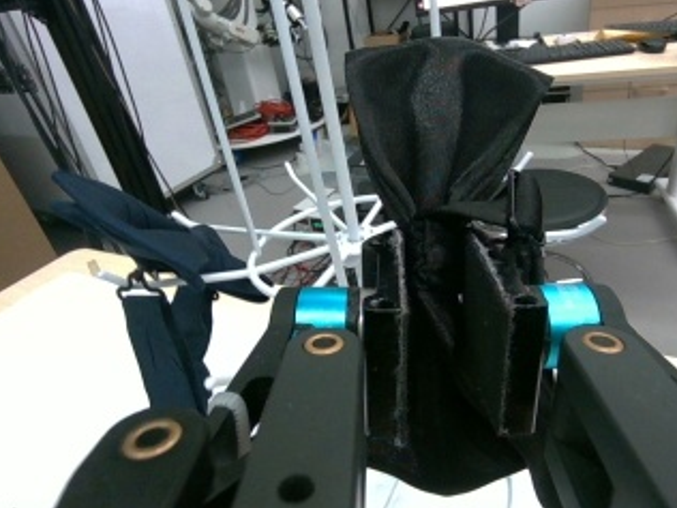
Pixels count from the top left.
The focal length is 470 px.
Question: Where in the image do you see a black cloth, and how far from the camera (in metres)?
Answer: (446, 125), 0.10 m

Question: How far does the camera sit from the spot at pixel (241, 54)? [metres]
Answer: 2.88 m

